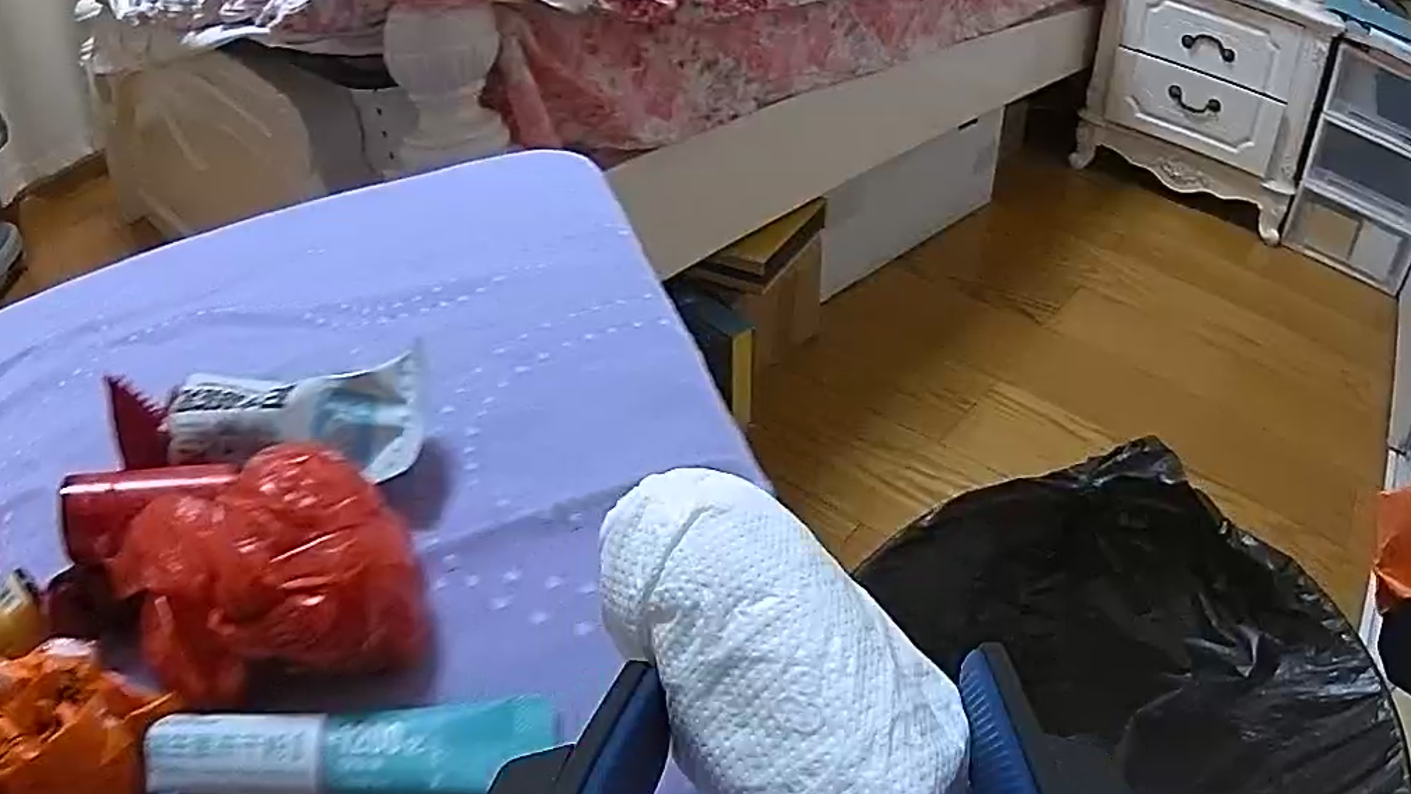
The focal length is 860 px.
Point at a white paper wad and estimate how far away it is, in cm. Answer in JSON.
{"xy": [787, 675], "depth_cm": 10.3}
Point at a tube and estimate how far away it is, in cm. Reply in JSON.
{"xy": [354, 752], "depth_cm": 14.6}
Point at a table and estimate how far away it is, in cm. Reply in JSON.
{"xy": [312, 284], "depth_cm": 29.0}
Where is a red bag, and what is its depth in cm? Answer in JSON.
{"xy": [284, 571], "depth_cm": 14.6}
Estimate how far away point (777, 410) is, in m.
1.164
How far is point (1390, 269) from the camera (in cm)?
156.6
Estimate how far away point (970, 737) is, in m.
0.104
